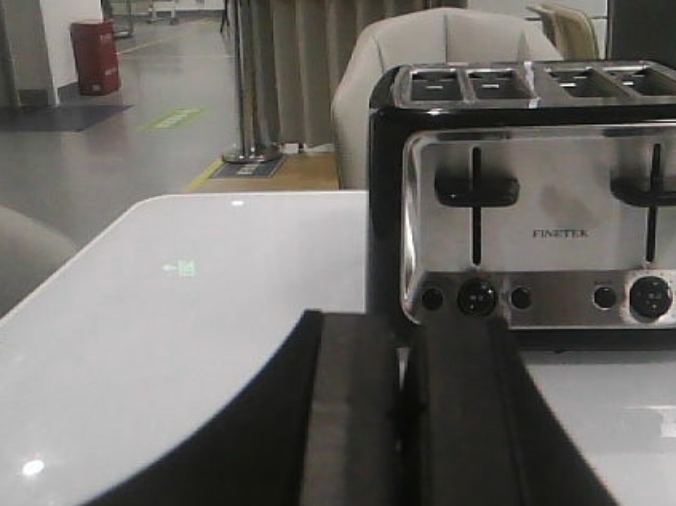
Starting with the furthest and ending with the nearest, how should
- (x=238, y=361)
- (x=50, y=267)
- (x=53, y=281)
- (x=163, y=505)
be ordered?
(x=50, y=267) > (x=53, y=281) > (x=238, y=361) > (x=163, y=505)

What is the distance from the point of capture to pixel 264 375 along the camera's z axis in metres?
0.100

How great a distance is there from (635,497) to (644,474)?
20 mm

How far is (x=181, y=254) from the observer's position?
78.5 cm

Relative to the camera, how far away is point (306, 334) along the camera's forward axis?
0.111 meters

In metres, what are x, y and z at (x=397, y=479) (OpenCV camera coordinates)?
(0.006, 0.023, 0.083)

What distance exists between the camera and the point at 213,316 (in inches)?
25.34

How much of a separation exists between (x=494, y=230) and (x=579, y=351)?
11.2 centimetres

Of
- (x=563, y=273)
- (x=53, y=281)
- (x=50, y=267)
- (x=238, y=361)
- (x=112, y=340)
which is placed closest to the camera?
(x=563, y=273)

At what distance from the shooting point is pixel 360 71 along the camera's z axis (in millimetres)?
1493

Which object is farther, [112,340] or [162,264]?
[162,264]

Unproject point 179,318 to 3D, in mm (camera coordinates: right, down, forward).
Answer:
(-125, 51, 644)

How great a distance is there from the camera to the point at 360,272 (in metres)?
0.715

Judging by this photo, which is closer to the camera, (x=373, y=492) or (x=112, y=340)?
(x=373, y=492)

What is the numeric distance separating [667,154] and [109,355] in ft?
1.354

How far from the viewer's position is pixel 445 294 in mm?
532

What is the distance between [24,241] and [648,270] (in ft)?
1.892

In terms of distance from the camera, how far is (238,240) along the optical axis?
0.810m

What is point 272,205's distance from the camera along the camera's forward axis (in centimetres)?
91.8

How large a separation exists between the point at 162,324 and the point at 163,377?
87 mm

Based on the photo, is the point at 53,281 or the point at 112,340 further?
the point at 53,281

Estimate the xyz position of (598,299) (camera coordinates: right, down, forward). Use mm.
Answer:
(174, 31, 517)

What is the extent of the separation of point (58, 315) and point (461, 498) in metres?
0.634
